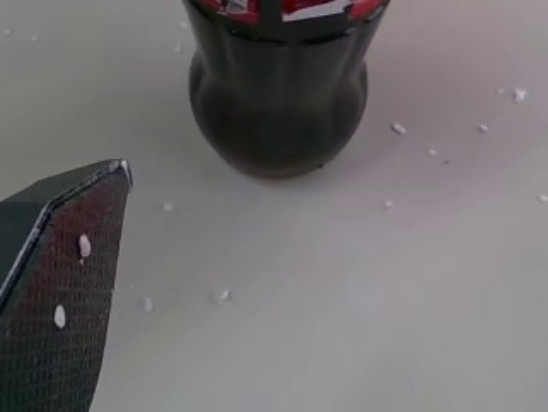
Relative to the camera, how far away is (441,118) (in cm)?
24.4

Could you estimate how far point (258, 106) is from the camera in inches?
7.38

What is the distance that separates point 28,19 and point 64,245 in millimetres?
199

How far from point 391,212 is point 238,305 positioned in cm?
6.0

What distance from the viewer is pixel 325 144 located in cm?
20.9

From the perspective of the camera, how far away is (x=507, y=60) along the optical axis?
25.9cm

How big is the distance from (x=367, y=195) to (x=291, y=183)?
0.086 ft

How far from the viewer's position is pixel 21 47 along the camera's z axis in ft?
0.80

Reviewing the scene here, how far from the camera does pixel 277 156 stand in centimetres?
20.6

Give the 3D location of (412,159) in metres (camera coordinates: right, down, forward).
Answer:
(0.048, -0.016, 0.235)

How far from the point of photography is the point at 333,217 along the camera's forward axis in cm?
22.4

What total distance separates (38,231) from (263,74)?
105 mm

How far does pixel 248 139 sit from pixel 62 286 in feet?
0.42

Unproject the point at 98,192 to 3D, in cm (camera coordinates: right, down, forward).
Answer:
(-2.3, -0.2, 9.0)

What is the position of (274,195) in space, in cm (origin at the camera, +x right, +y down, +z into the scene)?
(0.0, -0.4, 22.6)

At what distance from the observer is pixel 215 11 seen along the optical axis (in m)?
0.15

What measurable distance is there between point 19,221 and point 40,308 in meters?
0.01

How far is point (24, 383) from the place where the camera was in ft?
0.22
